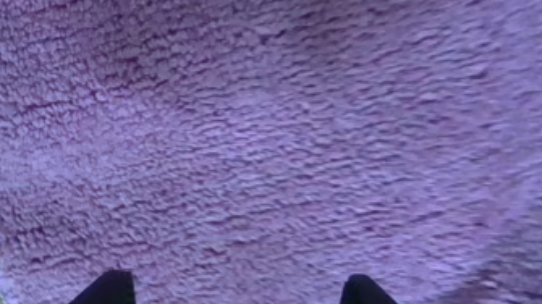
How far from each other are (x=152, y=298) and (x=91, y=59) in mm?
76

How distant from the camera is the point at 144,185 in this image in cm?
14.3

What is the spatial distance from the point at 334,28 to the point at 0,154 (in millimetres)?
93

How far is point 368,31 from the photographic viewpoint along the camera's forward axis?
131 millimetres

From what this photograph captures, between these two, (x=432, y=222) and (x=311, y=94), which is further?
(x=432, y=222)

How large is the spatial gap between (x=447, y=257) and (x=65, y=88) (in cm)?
12.0

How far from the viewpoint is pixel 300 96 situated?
0.14 m

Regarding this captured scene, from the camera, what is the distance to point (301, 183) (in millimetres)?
147

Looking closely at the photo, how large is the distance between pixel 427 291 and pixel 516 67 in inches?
2.89

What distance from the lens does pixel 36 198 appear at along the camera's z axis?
14.1 centimetres

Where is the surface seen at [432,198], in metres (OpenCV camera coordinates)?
(0.045, 0.013, 0.154)

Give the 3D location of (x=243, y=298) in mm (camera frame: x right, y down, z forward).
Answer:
(-9, 44, 162)

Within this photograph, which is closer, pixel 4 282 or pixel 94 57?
pixel 94 57

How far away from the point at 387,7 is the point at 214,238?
79mm

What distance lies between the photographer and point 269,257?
0.16m

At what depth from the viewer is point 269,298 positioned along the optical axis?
0.16 meters

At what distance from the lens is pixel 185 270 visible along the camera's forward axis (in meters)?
0.16

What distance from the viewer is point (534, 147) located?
15.0 centimetres

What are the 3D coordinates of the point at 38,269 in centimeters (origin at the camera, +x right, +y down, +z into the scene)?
(-6.8, 3.4, 15.1)

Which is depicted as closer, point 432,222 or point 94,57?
point 94,57

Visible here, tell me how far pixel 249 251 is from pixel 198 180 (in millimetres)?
28
